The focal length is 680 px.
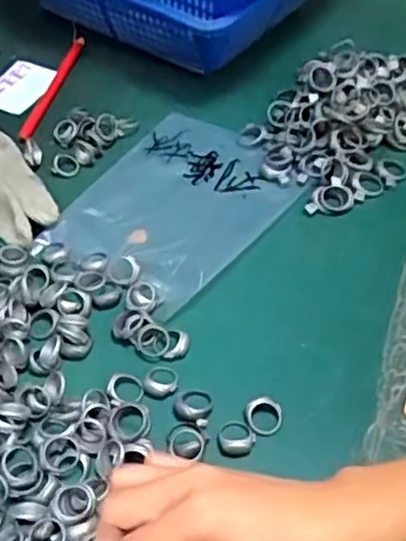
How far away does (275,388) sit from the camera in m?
0.422

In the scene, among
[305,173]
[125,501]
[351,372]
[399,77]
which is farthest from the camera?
[399,77]

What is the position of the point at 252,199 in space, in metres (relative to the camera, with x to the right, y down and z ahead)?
(0.038, -0.054, 0.554)

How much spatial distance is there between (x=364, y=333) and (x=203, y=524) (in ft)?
0.705

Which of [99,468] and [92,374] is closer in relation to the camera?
[99,468]

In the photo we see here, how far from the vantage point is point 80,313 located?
46.8 centimetres

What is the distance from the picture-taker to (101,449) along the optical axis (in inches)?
15.41

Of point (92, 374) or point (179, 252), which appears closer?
point (92, 374)

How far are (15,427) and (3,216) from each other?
7.55 inches

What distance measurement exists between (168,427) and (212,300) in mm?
98

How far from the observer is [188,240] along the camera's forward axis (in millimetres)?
507

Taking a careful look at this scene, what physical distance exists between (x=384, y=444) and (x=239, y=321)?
4.71 inches

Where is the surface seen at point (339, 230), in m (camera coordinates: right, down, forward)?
(0.100, -0.027, 0.526)

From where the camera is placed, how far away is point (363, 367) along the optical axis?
1.447 feet

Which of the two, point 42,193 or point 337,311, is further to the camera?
point 42,193

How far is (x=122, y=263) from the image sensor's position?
49.2cm

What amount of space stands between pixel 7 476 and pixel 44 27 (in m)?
0.549

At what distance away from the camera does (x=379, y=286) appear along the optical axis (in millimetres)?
488

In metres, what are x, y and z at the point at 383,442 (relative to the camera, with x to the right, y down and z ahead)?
(0.105, 0.101, 0.403)

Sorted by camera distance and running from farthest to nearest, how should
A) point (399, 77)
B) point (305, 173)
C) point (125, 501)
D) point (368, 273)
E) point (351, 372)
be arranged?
1. point (399, 77)
2. point (305, 173)
3. point (368, 273)
4. point (351, 372)
5. point (125, 501)

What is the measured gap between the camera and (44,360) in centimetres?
44.0

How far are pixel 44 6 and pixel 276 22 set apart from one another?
242 millimetres

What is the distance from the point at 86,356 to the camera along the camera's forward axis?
446 mm
